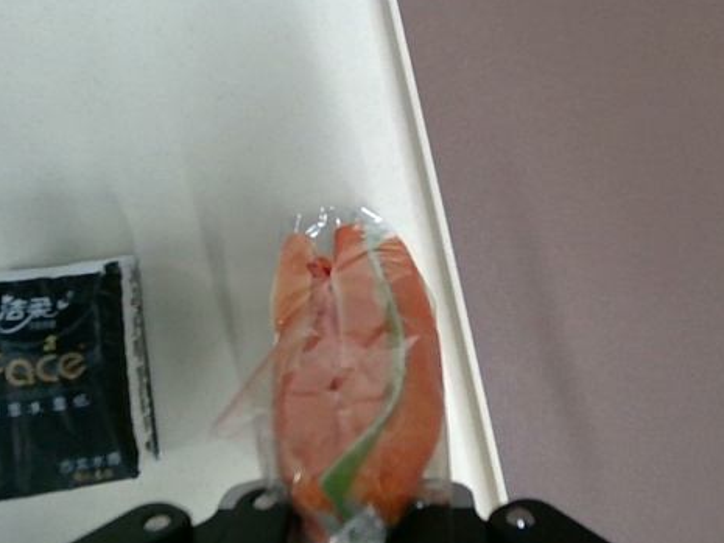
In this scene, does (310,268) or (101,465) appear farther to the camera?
(101,465)

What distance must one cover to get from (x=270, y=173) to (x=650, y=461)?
19.1 centimetres

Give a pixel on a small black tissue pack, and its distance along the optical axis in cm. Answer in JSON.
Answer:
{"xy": [52, 375], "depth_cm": 20.0}

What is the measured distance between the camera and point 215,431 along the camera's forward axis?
23.0 cm

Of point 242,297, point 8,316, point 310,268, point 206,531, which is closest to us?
point 206,531

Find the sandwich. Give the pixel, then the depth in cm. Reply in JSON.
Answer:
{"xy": [358, 383], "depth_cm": 12.4}

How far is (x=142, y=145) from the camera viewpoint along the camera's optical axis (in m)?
0.23

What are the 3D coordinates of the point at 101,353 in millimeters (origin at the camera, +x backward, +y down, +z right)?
(-202, 27, -85)

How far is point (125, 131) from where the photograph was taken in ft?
0.75

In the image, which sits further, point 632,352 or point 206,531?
point 632,352

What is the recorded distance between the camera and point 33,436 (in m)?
0.20

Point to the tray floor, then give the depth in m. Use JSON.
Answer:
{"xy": [128, 72], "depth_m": 0.230}

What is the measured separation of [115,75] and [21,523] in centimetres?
16.8

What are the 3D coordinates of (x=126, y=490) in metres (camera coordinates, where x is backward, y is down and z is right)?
(-0.229, 0.080, -0.086)

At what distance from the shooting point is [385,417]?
0.389 feet

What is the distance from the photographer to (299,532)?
11.7 cm

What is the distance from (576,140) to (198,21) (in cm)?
15.8

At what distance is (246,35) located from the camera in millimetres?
232

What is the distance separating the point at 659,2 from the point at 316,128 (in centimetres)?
15.5

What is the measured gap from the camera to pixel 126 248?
22.9 centimetres
